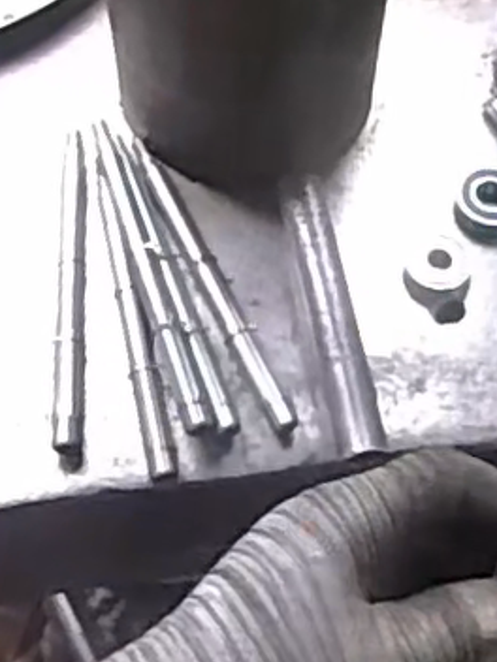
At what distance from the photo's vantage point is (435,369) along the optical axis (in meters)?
0.498

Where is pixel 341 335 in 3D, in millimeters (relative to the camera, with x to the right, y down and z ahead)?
(41, 1, 486)

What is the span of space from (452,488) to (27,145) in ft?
0.957

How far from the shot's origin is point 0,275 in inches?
20.36

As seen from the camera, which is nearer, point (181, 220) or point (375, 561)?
point (375, 561)

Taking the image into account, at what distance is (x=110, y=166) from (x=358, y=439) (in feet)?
0.580

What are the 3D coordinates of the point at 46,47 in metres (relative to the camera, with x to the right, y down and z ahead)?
(-0.108, -0.151, 0.580)

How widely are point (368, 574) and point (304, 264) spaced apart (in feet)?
0.611

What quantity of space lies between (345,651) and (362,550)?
0.032 meters

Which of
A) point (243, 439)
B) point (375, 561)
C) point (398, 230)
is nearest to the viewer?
point (375, 561)

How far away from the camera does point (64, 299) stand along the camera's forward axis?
0.504 metres

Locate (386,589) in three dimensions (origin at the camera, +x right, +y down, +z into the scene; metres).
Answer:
(0.042, 0.076, 0.347)

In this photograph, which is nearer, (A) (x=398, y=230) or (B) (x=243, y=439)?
(B) (x=243, y=439)

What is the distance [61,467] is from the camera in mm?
479

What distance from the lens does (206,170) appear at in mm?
530

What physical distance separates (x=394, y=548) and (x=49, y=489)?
17.5cm

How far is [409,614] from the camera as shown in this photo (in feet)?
1.116

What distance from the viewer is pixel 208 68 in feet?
1.528

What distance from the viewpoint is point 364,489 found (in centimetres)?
35.6

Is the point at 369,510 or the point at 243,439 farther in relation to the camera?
the point at 243,439

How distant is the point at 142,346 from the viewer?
0.490 metres

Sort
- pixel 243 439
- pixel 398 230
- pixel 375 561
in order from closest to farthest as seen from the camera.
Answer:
pixel 375 561, pixel 243 439, pixel 398 230

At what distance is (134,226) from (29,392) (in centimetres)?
8.7
